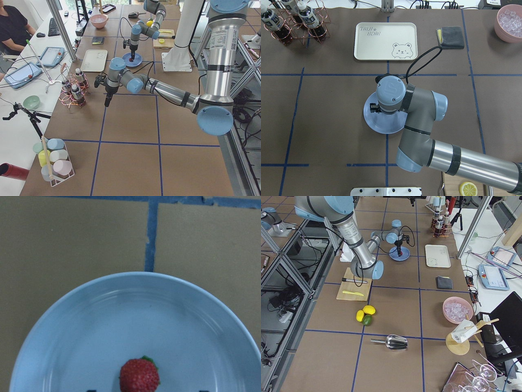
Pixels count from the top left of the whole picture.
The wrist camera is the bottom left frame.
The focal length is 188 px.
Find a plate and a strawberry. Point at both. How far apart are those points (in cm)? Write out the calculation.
Plate: pixel (122, 279), depth ≈ 15.5 cm
Strawberry: pixel (139, 375), depth ≈ 15.4 cm
Gap across the image ≈ 7.9 cm
Depth gap = 15.5 − 15.4 = 0.1 cm
Straight-line distance = √(gap across the image² + depth gap²) = √(7.9² + 0.1²) = 7.9 cm
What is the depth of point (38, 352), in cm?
15.5
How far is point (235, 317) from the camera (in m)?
0.147
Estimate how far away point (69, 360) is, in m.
0.167
